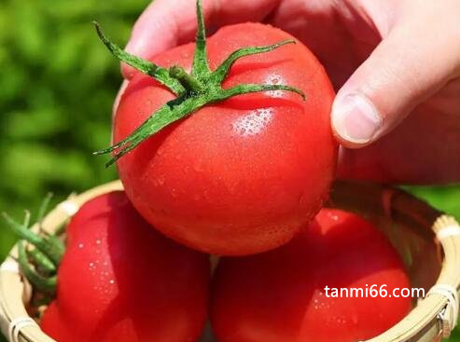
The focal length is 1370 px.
1. How far back from the lens is the tomato located at (234, 148) (mm)? No need to be exact.
Around 456 mm.
2. How far off is the point at (133, 138) from whoever took this picture (mm)? No need to be exact.
Around 454 mm.
3. Determine whether the point at (224, 250) is positioned at a distance of less than 860 mm from the camera. Write 1 for yes and 0 for no.
1
4. distance from camera to the point at (218, 64) (mm)? No need to be exact.
Around 477 mm.
5. Tell me the distance from the viewpoint to the point at (396, 54). Use mm. No need to be exact.
Around 499 mm.
6. How far is the point at (396, 54) located from the tomato located at (234, 148) (mm)? No need to be exact.
Around 81 mm.
7. Kindly provide the distance between the point at (133, 138) and the point at (224, 250). Use mm. No need to be exact.
Around 54 mm.
